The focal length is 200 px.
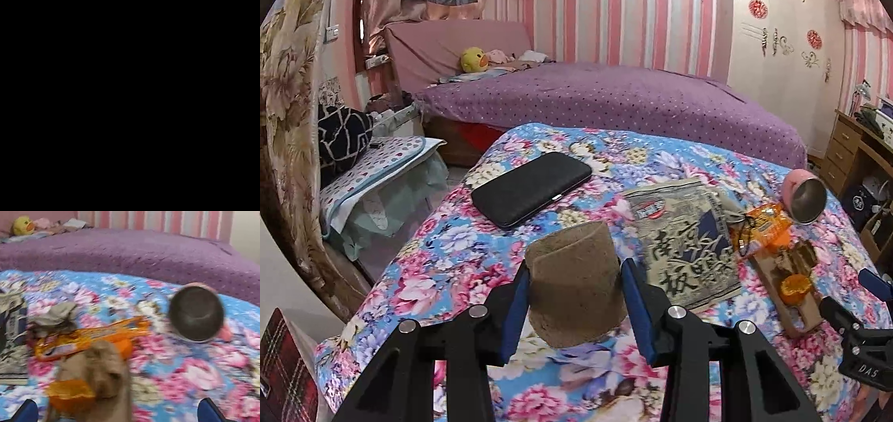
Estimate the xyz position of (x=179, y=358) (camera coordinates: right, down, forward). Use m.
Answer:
(0.059, 0.048, 0.224)

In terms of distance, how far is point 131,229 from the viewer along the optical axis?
8.378 ft

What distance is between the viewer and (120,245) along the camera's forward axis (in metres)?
1.036

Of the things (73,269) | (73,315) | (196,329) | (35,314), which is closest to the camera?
(73,315)

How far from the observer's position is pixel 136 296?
1.156 feet

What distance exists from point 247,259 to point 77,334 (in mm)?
1375

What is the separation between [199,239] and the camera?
2103 mm

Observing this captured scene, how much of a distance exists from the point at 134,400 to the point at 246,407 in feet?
0.386

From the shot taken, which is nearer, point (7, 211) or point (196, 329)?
point (196, 329)

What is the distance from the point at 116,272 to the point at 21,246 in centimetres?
74.8

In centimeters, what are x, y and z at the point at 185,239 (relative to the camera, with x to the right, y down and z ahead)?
(52.1, -73.8, 171.8)

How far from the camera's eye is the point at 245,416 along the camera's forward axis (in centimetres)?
15.2

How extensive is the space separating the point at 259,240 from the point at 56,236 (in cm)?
215.7

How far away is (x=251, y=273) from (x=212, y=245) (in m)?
0.811

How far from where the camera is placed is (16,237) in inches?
59.45

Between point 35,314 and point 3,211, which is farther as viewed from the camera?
point 3,211

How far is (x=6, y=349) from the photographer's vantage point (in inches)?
7.06

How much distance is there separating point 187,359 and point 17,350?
19.3cm

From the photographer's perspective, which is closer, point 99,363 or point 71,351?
point 99,363

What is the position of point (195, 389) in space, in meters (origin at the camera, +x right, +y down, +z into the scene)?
(0.068, 0.072, 0.183)

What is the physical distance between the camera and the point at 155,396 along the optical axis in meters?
0.174

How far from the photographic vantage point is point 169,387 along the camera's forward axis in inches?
7.26

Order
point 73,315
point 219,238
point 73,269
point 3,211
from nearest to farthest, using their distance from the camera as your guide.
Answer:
point 73,315
point 73,269
point 3,211
point 219,238
